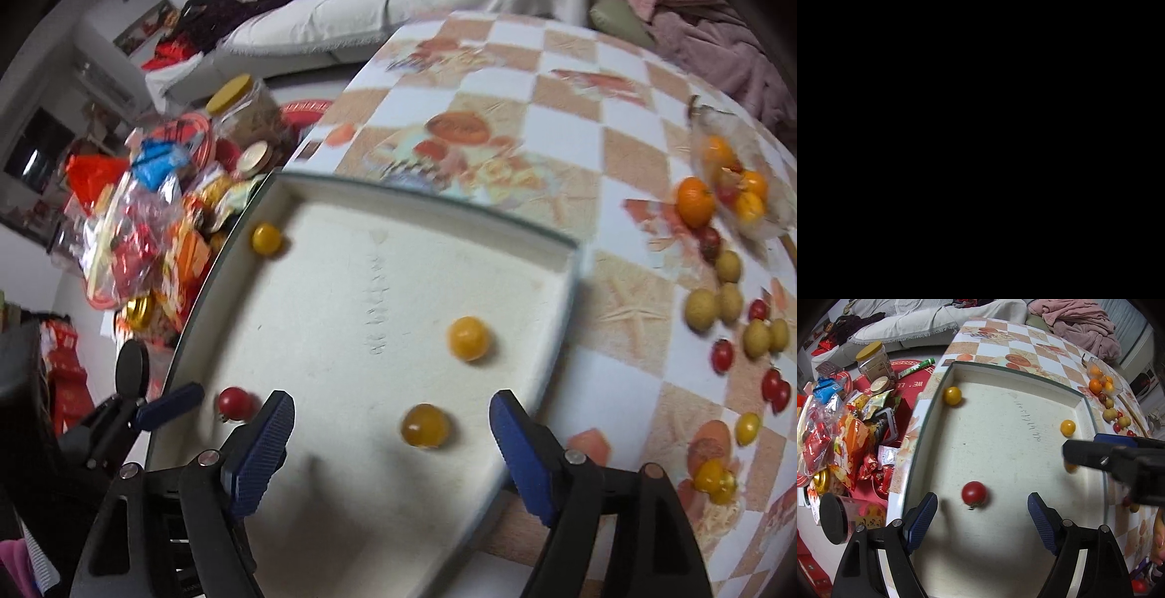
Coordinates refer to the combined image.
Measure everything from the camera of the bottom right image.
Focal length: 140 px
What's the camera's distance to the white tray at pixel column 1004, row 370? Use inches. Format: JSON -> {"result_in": 6.4}
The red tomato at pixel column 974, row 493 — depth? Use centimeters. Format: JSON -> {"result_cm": 11.1}
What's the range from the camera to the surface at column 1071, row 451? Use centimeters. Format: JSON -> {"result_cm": 8.7}
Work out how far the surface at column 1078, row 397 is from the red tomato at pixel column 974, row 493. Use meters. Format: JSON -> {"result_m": 0.209}
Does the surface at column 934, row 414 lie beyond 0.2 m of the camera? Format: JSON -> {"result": false}
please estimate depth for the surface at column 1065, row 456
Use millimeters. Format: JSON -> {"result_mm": 94}
